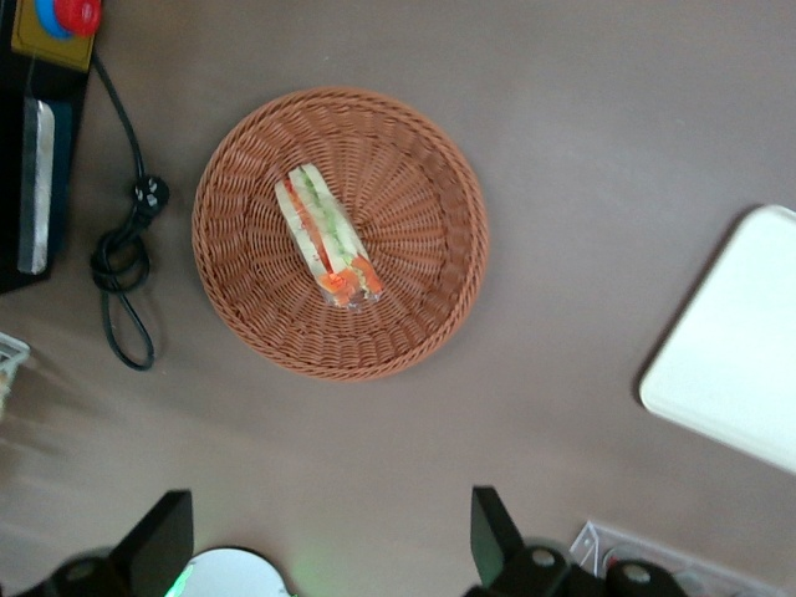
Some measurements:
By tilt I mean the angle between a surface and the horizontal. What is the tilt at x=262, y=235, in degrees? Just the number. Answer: 0
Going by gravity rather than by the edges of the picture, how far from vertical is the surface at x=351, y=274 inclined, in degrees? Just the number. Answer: 26
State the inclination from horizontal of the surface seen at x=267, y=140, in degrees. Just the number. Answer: 56
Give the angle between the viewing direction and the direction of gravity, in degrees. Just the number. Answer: 16
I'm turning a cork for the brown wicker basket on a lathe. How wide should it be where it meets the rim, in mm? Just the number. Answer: 276
